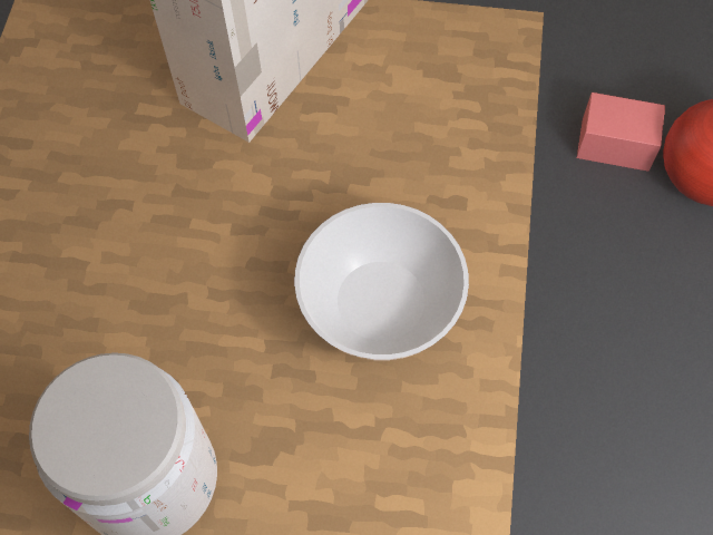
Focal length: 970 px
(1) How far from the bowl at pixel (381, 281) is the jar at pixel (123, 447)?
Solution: As the crow flies, the jar at pixel (123, 447) to the bowl at pixel (381, 281) is 224 millimeters.
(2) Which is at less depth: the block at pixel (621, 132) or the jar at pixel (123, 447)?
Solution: When the block at pixel (621, 132) and the jar at pixel (123, 447) are compared by distance to the camera, the closer is the jar.
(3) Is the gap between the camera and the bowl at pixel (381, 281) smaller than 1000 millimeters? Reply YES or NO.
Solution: YES
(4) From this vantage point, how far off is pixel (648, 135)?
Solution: Pixel (648, 135) lies at roughly 663 millimeters from the camera.
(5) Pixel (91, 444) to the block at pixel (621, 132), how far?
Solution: The block at pixel (621, 132) lies at a distance from pixel (91, 444) of about 404 millimeters.
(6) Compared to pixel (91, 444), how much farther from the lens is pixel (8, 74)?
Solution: The depth gap between pixel (91, 444) and the farther pixel (8, 74) is 244 millimeters.
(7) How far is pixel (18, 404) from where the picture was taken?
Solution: Pixel (18, 404) appears at a camera distance of 616 millimeters.
